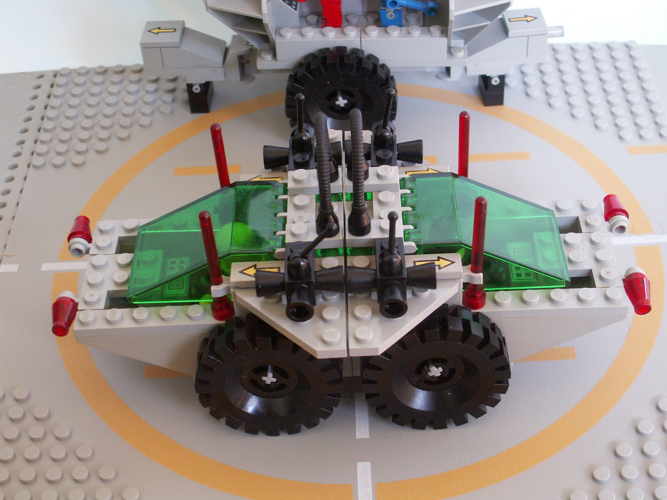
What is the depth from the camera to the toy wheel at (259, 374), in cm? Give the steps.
Opposite edges: (195, 375), (342, 375)
Physical size parallel to the image plane ≈ 4.3 cm
Size in pixels = 342 - 195 = 147 px
Focal length ≈ 1080 px
Distance from the camera = focal length * physical size / size in pixels = 1080 * 4.3 / 147 = 31.6 cm
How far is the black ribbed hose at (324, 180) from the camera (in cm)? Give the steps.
Opposite edges: (319, 109), (328, 237)
Physical size parallel to the image plane ≈ 3.7 cm
Size in pixels = sqrt((328 - 319)^2 + (237 - 109)^2) = 128 px
Distance from the camera = focal length * physical size / size in pixels = 1080 * 3.7 / 128 = 31.2 cm
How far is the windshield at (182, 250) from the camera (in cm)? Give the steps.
Opposite edges: (127, 291), (285, 218)
Physical size parallel to the image plane ≈ 5.2 cm
Size in pixels = sqrt((285 - 127)^2 + (291 - 218)^2) = 174 px
Distance from the camera = focal length * physical size / size in pixels = 1080 * 5.2 / 174 = 32.3 cm
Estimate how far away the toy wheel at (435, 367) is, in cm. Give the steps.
Opposite edges: (360, 369), (510, 369)
Physical size parallel to the image plane ≈ 4.4 cm
Size in pixels = 510 - 360 = 150 px
Distance from the camera = focal length * physical size / size in pixels = 1080 * 4.4 / 150 = 31.7 cm
